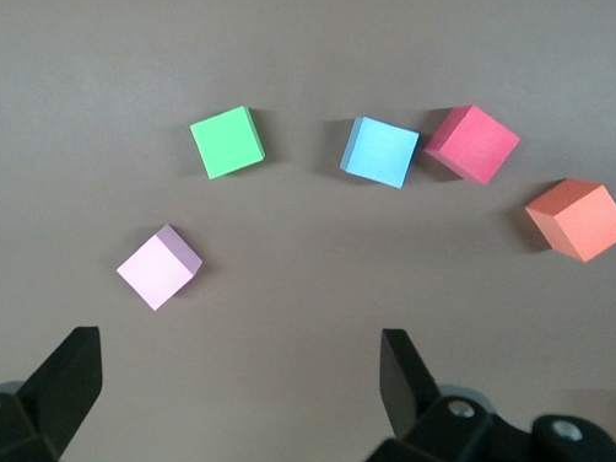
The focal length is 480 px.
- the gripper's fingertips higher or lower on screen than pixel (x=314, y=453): higher
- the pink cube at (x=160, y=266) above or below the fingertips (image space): above
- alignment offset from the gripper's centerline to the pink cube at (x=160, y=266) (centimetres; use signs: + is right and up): (-10.9, -6.5)
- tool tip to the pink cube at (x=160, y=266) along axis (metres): 0.345
